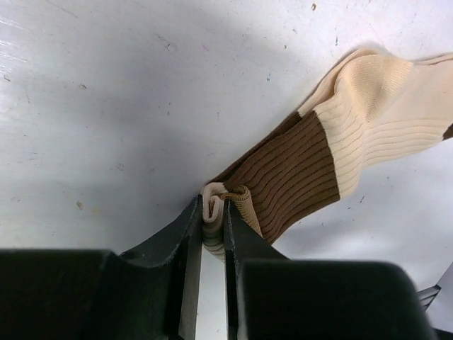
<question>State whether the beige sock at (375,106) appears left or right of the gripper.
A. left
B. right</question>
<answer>B. right</answer>
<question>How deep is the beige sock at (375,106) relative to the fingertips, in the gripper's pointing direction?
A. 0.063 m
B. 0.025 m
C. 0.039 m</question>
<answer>A. 0.063 m</answer>
